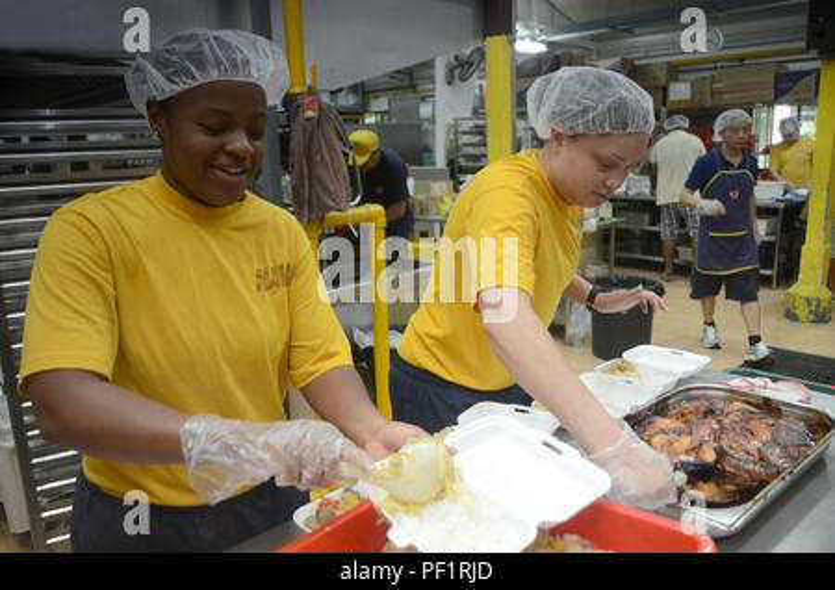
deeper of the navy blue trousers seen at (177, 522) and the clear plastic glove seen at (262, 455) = the navy blue trousers
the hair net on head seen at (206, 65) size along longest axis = 20.8 centimetres
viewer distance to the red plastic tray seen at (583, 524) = 104.7 centimetres
